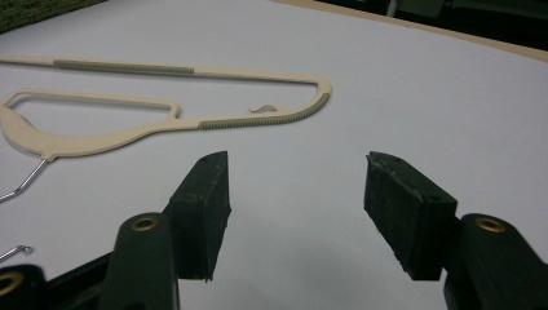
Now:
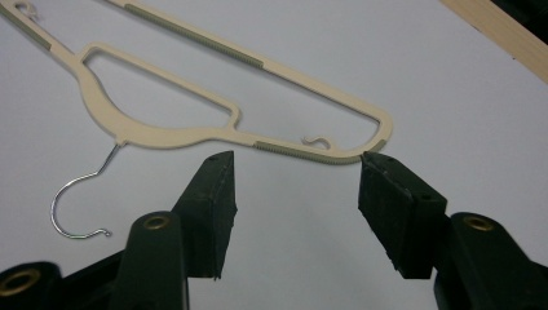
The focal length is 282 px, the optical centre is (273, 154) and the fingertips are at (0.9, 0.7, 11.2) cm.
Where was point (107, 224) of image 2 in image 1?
[30, 239]
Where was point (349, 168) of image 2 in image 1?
[303, 122]
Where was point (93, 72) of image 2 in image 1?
[19, 114]
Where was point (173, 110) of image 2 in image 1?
[108, 121]
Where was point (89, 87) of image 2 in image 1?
[13, 122]
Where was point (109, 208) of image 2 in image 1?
[32, 222]
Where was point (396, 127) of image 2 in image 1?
[334, 83]
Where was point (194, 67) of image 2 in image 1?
[127, 88]
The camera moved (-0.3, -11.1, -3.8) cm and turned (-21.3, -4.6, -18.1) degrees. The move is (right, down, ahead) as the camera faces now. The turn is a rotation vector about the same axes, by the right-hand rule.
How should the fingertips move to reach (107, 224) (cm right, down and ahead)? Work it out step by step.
Match in image 1: (30, 239)
Lens distortion: small
With the camera's turn undone = (30, 239) rotated by (21.3, 4.6, 18.1) degrees = (68, 60)
Parallax in y = 60 - 224 = -164 px
Pixels from centre = 60 - 154 = -94 px
Depth = (focal length * move down - pixels from centre * move ahead) / parallax = (282 * (-11.1) - (-94) * (-3.8)) / (-164) = (-3130.2 - 357.2) / (-164) = -3487.4 / (-164) = 21.3 cm
Right of the camera = (x - centre x) * depth / focal length = (107 - 273) * 21.3 / 282 = -12.5 cm
Down from the camera = (y - centre y) * depth / focal length = (224 - 154) * 21.3 / 282 = 5.3 cm
Offset = (right, down, depth) - fingertips = (-12.5, 5.3, 21.3) - (0.9, 0.7, 11.2) = (-13.4, 4.6, 10.1) cm
Would closing now pinch that exact spot? no
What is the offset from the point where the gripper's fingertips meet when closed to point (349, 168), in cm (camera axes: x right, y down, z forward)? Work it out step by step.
Match in image 1: (303, 122)
Lens distortion: small
With the camera's turn undone = (303, 122) rotated by (21.3, 4.6, 18.1) degrees = (358, 23)
Parallax in y = 23 - 168 = -145 px
Pixels from centre = 23 - 154 = -131 px
Depth = (focal length * move down - pixels from centre * move ahead) / parallax = (282 * (-11.1) - (-131) * (-3.8)) / (-145) = (-3130.2 - 497.8) / (-145) = -3628 / (-145) = 25.0 cm
Right of the camera = (x - centre x) * depth / focal length = (349 - 273) * 25.0 / 282 = 6.7 cm
Down from the camera = (y - centre y) * depth / focal length = (168 - 154) * 25.0 / 282 = 1.2 cm
Offset = (right, down, depth) - fingertips = (6.7, 1.2, 25.0) - (0.9, 0.7, 11.2) = (5.8, 0.5, 13.8) cm
Would closing now pinch that exact spot? no
